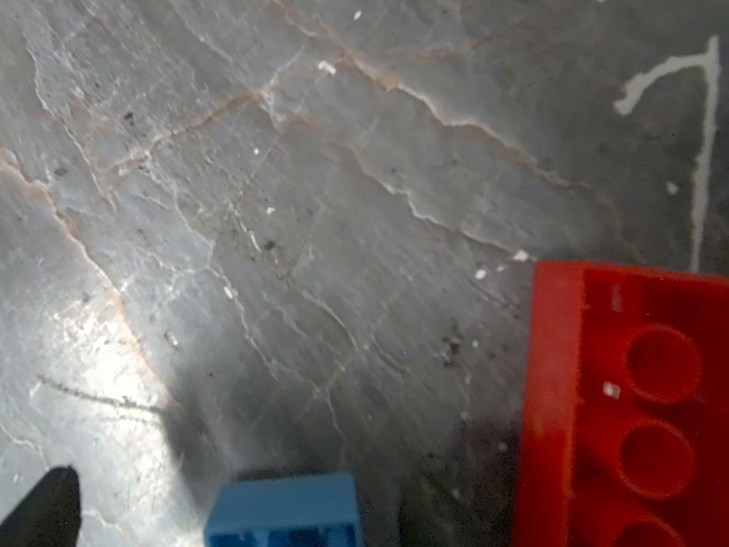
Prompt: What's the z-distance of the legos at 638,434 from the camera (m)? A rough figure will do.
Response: Around 0.11 meters

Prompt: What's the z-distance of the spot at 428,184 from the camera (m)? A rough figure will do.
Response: Around 0.12 meters

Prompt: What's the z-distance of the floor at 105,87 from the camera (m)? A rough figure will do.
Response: Around 0.11 meters

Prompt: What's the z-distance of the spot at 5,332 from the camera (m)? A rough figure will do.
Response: Around 0.11 meters

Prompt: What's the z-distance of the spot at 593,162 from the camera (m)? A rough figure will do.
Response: Around 0.13 meters

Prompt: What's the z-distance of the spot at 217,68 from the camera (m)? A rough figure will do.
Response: Around 0.12 meters

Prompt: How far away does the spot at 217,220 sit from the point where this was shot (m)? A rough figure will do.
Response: Around 0.12 meters

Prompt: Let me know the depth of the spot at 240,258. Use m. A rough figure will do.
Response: Around 0.12 meters

